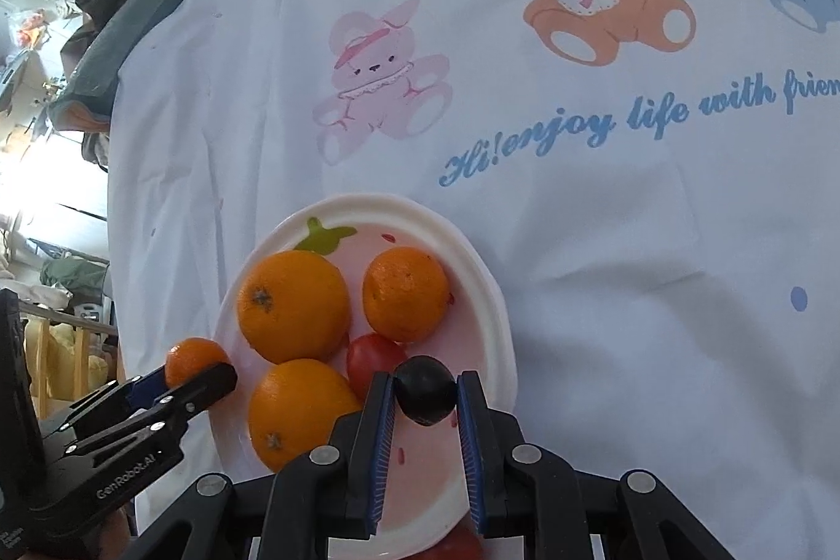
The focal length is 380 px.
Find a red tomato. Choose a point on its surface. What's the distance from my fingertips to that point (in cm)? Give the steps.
Where the fingertips would meet: pixel (428, 391), depth ≈ 12.9 cm
Red tomato: pixel (370, 354), depth ≈ 17.1 cm
Ahead = object depth - fingertip depth = 17.1 - 12.9 = 4.2 cm
Right of the fingertips ≈ -2.6 cm
Down from the fingertips ≈ -0.6 cm
Straight-line distance = √(ahead² + right² + down²) = √(4.2² + (-2.6)² + (-0.6)²) = 5.0 cm
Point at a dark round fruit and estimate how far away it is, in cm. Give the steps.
Pixel: (425, 384)
Edge pixels: (409, 358), (440, 420)
Size in pixels = √((440 - 409)² + (420 - 358)²) = 69 px
True size ≈ 2.3 cm
Distance = focal length · true size / size in pixels = 380 · 2.3 / 69 = 12.7 cm
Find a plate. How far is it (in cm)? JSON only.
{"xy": [349, 229], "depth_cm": 21.2}
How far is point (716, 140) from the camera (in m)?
0.124
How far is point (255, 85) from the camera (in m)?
0.299
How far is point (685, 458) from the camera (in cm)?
11.0
